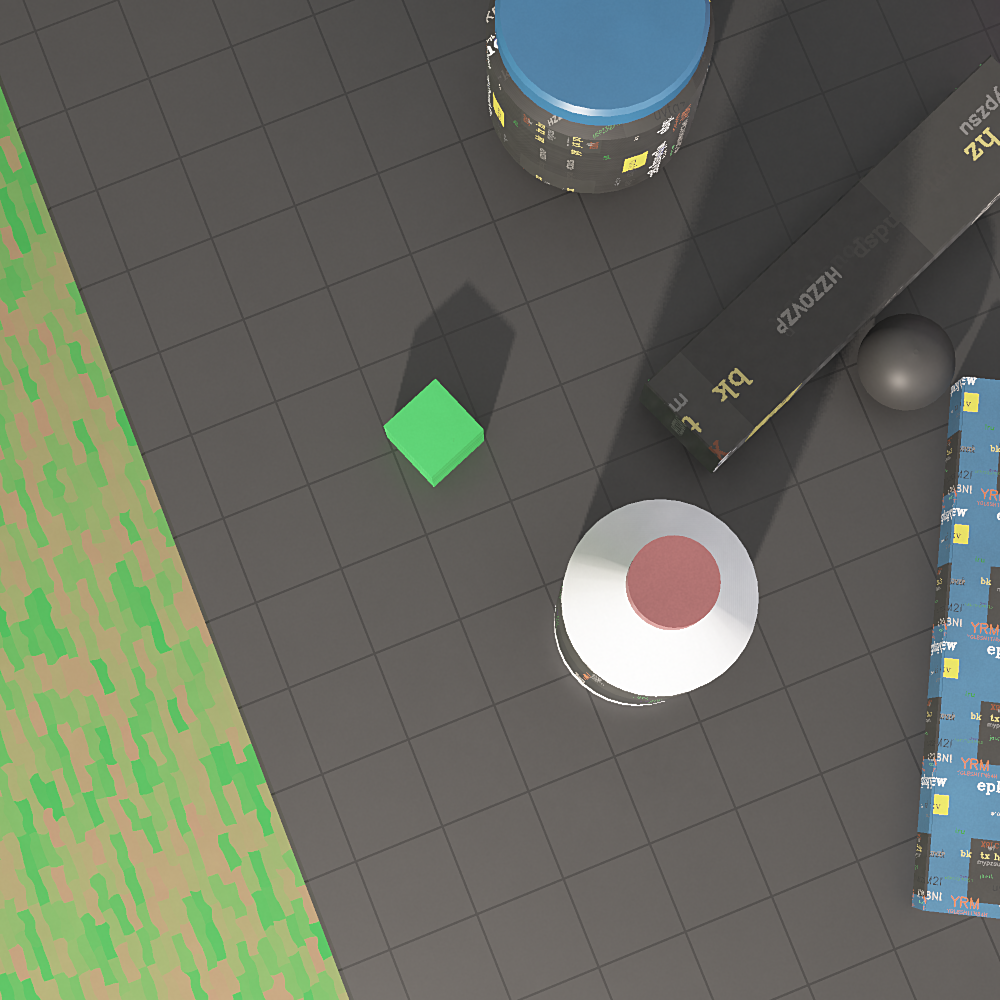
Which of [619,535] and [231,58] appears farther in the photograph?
[231,58]

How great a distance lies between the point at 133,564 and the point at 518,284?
3.076ft

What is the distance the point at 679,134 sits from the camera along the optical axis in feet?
2.707

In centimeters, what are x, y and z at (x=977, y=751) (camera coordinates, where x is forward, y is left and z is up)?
(80.5, -19.1, -10.1)

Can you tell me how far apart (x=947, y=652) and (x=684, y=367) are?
156 millimetres

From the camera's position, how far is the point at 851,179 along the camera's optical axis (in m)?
0.859

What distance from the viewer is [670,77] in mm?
763

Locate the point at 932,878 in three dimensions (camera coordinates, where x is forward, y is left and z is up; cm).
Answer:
(79.8, -17.2, -15.0)

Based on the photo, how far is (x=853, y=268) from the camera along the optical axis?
81.5 centimetres

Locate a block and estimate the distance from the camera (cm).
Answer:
(434, 432), 81.6 cm

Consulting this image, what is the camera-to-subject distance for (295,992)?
1.675 metres

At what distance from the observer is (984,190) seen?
2.687 ft

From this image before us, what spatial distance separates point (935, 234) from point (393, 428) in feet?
0.766

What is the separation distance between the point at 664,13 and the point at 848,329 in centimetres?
14.7

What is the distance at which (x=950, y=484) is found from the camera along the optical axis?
828 millimetres

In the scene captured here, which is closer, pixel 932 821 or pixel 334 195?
pixel 932 821

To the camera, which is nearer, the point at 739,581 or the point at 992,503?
the point at 739,581

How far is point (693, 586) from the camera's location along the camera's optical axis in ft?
2.129
